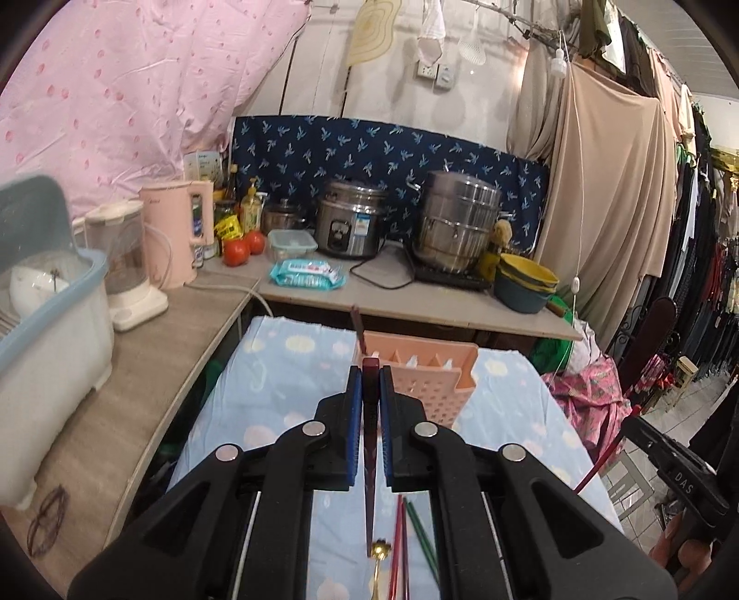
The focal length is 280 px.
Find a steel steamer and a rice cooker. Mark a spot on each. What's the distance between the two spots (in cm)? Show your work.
Steel steamer: at (460, 226), depth ≈ 82.0 cm
Rice cooker: at (354, 222), depth ≈ 89.9 cm
Difference in the image plane ≈ 32.9 cm
Depth difference = 89.9 − 82.0 = 7.9 cm
Distance = √(difference in the image plane² + depth difference²) = √(32.9² + 7.9²) = 33.8 cm
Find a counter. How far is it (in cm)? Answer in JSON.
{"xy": [153, 365], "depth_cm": 34.4}
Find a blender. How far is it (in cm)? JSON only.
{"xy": [127, 259], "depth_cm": 40.4}
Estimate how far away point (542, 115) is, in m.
0.914
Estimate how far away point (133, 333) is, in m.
0.385
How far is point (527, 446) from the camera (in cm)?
39.8
